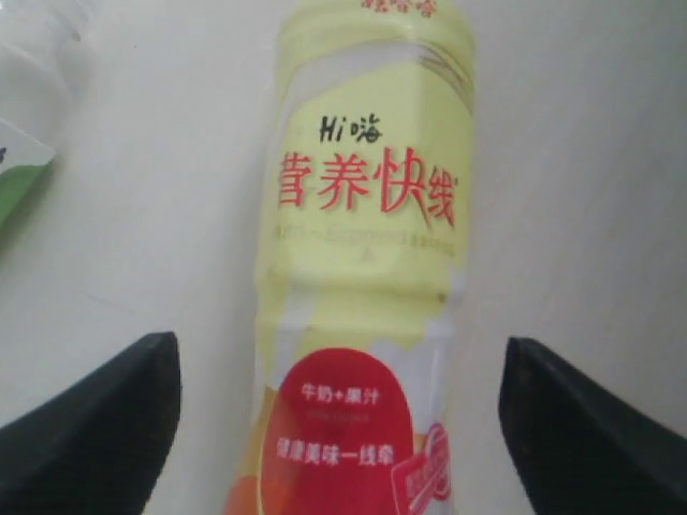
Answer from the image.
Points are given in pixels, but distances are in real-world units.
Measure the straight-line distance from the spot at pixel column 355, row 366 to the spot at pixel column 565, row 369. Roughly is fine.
47 millimeters.

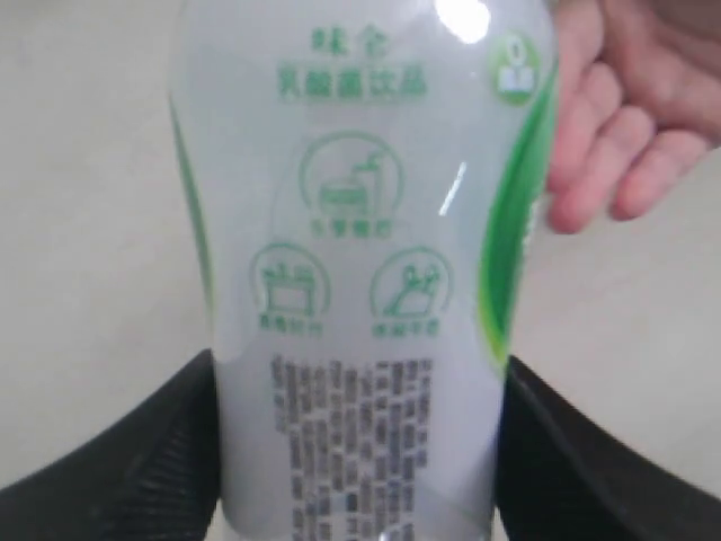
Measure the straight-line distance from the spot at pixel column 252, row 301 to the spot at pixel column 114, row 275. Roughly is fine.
249 millimeters.

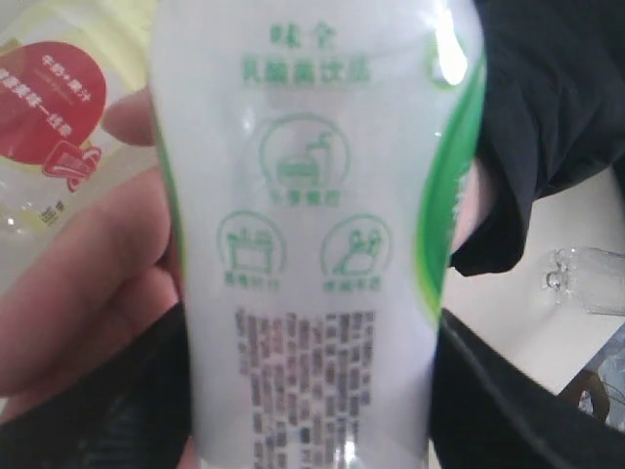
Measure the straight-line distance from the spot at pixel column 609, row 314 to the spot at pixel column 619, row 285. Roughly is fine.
38 millimeters.

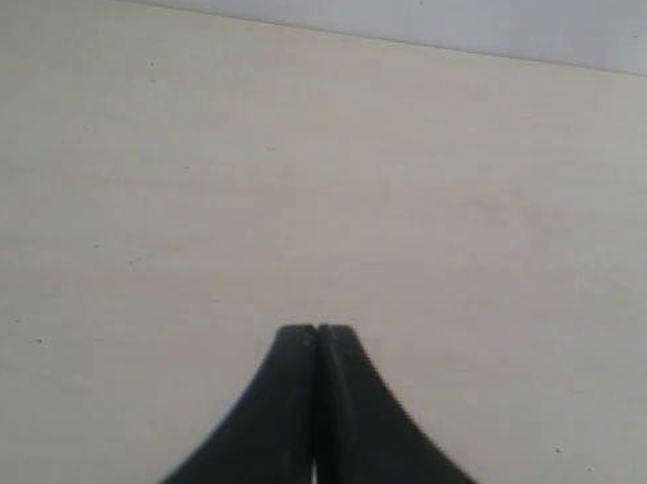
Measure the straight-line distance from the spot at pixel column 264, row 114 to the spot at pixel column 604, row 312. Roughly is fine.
283 millimeters.

